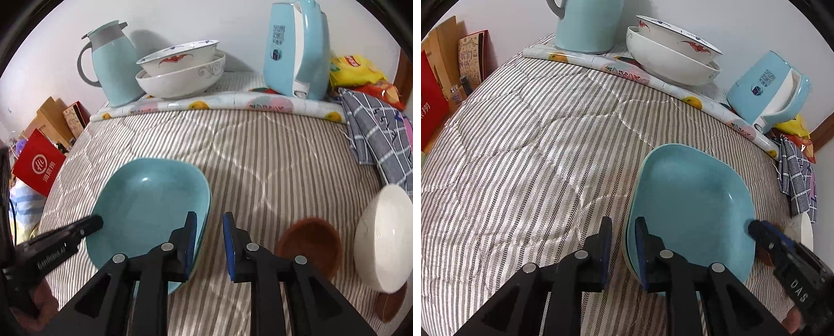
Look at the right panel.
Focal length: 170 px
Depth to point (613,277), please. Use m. Approx. 0.126m
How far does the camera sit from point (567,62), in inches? Approx. 9.5in
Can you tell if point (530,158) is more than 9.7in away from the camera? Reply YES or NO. NO
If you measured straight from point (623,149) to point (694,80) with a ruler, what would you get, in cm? Approx. 18.3cm
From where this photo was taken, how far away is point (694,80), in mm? Approx. 246mm
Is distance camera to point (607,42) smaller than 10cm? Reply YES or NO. NO
